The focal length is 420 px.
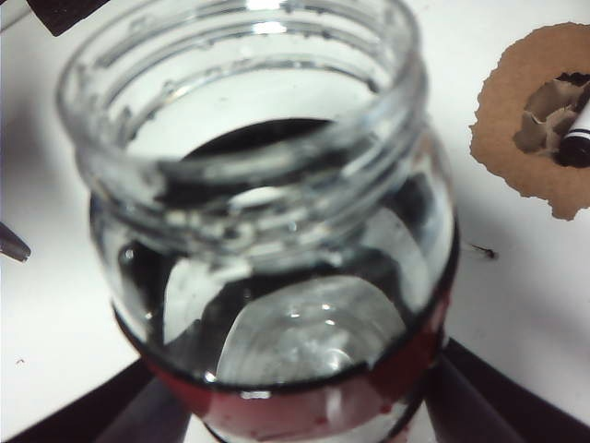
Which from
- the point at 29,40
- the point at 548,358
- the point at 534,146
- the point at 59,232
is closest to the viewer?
the point at 548,358

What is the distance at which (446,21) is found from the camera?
0.747 feet

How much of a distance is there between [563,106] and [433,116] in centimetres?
5.9

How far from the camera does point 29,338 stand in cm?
21.7

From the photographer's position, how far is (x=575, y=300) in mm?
166

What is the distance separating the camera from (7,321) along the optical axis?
224 mm

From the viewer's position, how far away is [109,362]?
0.201m

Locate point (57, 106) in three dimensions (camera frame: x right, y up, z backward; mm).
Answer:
(-159, 75, -276)

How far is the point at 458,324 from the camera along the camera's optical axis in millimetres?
173

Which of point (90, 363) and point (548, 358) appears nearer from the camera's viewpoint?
point (548, 358)

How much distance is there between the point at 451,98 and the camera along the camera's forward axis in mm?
211

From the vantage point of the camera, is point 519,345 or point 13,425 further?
point 13,425

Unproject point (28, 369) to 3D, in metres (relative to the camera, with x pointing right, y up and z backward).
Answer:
(-0.136, -0.075, -0.210)

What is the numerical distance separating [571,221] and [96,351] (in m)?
0.225

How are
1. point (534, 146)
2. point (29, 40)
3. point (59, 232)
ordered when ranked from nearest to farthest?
point (534, 146) < point (59, 232) < point (29, 40)

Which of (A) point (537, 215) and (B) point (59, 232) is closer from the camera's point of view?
(A) point (537, 215)

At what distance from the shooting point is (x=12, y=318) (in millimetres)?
224

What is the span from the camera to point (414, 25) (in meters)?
0.231

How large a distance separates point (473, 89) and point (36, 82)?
284 millimetres

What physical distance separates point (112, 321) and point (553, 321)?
0.652 ft

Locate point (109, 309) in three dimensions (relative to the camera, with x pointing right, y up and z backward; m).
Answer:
(-0.097, -0.045, -0.214)

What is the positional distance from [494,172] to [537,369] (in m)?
0.085

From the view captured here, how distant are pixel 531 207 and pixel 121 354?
0.655 feet
